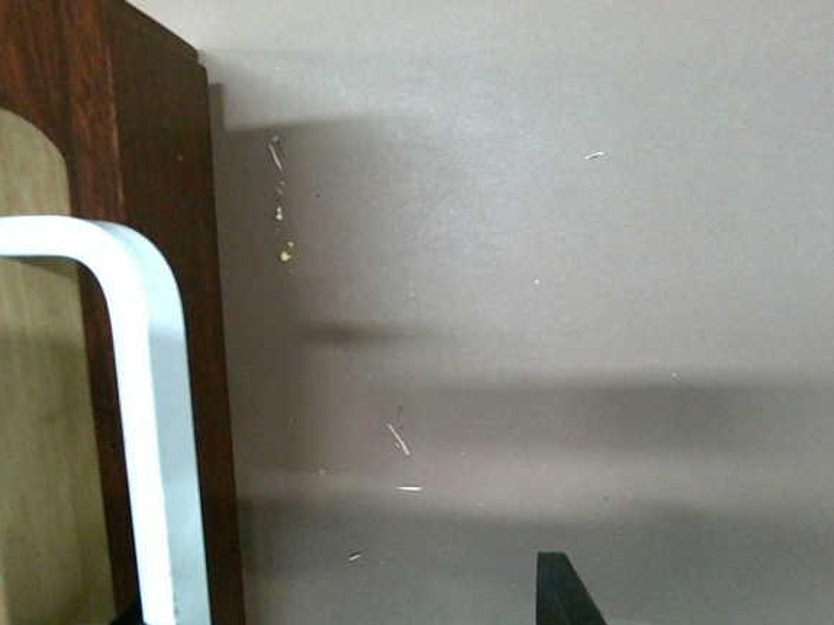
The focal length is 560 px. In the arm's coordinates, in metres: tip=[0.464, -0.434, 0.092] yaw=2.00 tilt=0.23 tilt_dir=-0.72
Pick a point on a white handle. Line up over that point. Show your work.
White handle: at (142, 435)
Where the gripper would land: (429, 451)
Error right in the image ≈ -0.034 m
Error up in the image ≈ 0.055 m
Image right, in the arm's axes = (cos(yaw), sin(yaw)) = (cos(2.00), sin(2.00)) = (-0.416, 0.909)
Image up, in the arm's axes = (-sin(yaw), cos(yaw)) = (-0.909, -0.416)
Move = error right × image right + error up × image up = -0.034 × (-0.416, 0.909) + 0.055 × (-0.909, -0.416) = (-0.036, -0.054) m
New position = tip + move = (0.464, -0.434) + (-0.036, -0.054) = (0.428, -0.488) m
Length of the move = √((-0.036)² + (-0.054)²) = 0.065 m
Lined up to begin with (within 0.02 m)? 0.065 ≥ 0.02, so no
